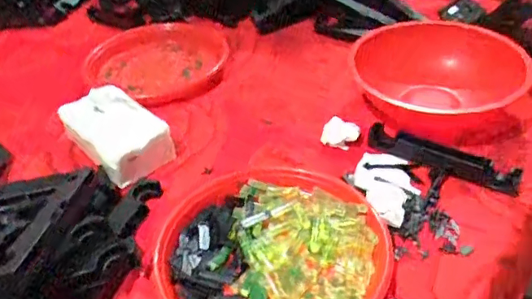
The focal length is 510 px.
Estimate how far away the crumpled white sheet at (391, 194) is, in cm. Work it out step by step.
Opposite edges: (361, 157), (420, 194)
Real size ≈ 8.7 cm
Size in the image = sqrt((420 - 361)^2 + (194 - 157)^2) = 70 px
Depth = focal length * real size / size in the image = 510 * 8.7 / 70 = 63.4 cm
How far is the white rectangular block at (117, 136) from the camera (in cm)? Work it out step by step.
Opposite edges: (84, 96), (156, 169)
Real size ≈ 14.5 cm
Size in the image = sqrt((156 - 84)^2 + (169 - 96)^2) = 103 px
Depth = focal length * real size / size in the image = 510 * 14.5 / 103 = 71.8 cm
